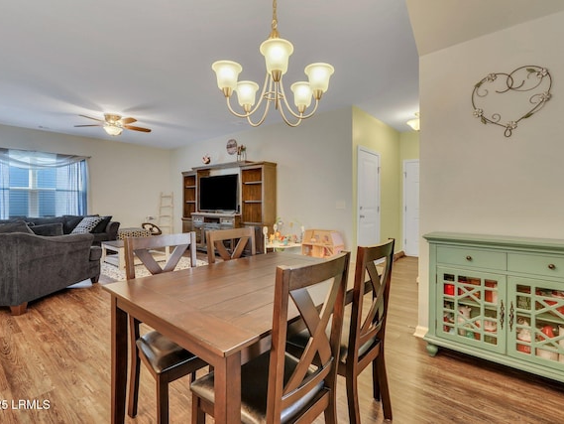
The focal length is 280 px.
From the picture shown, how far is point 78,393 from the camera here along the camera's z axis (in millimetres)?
1716

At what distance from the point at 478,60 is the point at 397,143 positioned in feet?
12.9

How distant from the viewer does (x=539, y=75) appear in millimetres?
1830

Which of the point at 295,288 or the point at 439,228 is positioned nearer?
the point at 295,288

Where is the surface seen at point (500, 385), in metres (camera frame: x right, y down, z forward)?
(1.34, 1.07, 1.71)

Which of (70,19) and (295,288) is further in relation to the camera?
(70,19)

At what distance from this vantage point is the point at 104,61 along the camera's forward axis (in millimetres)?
3011

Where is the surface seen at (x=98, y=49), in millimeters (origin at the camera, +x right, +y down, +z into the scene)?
(-1768, -1572, 2780)

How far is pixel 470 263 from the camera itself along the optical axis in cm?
189

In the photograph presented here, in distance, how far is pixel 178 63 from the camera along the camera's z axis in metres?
3.05

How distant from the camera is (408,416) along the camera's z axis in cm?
149

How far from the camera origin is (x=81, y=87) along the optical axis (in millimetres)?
3691

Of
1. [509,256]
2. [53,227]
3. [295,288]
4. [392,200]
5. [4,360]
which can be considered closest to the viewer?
[295,288]

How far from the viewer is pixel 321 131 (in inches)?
182

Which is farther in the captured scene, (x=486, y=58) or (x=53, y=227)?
(x=53, y=227)

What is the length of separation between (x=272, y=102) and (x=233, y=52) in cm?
156

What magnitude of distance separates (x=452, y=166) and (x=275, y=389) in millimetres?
2090

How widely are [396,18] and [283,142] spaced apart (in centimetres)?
306

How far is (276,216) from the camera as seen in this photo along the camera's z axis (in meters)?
5.32

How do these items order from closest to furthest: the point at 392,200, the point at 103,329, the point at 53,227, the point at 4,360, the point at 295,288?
1. the point at 295,288
2. the point at 4,360
3. the point at 103,329
4. the point at 53,227
5. the point at 392,200

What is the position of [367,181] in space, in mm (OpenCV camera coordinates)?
(1424, -511, 4666)

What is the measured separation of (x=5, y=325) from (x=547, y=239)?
174 inches

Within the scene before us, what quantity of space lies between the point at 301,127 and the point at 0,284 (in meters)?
4.34
